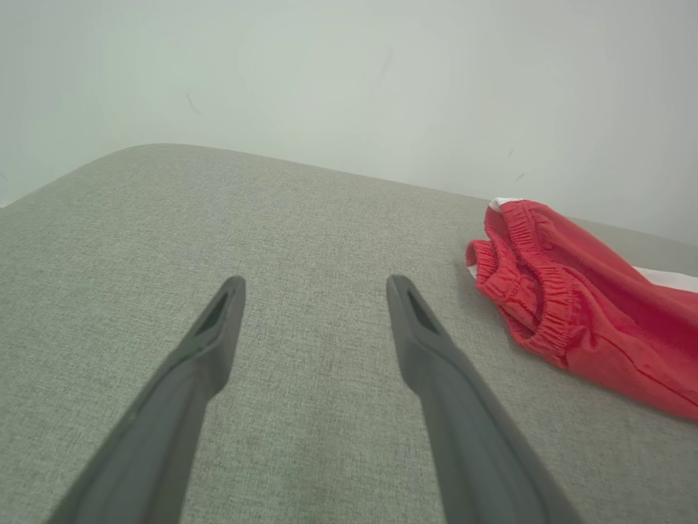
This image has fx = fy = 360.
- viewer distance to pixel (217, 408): 171 mm
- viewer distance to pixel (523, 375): 225 mm
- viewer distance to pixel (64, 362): 171 mm
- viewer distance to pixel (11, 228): 256 mm
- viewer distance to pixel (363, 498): 156 mm
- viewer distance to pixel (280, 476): 156 mm
